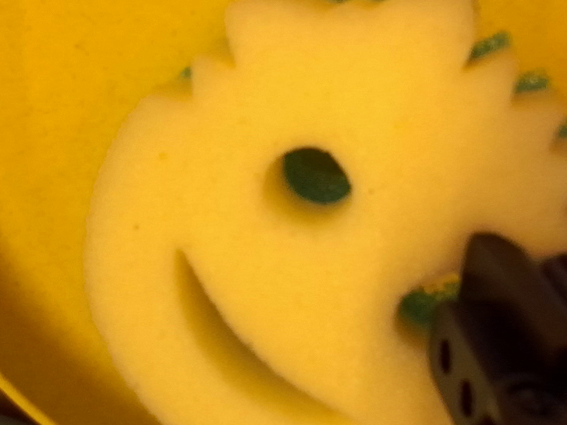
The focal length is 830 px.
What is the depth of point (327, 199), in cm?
16.1
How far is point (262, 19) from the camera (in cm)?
14.1
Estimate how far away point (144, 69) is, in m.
0.193
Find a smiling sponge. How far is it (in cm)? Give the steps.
Position in the image: (287, 270)
Opposite edges: (158, 420), (505, 46)
Apparent size = sqrt((505 - 158)^2 + (420 - 46)^2) = 510 px
Real size: about 9.4 cm
Depth = focal length * real size / apparent size = 830 * 9.4 / 510 = 15.3 cm
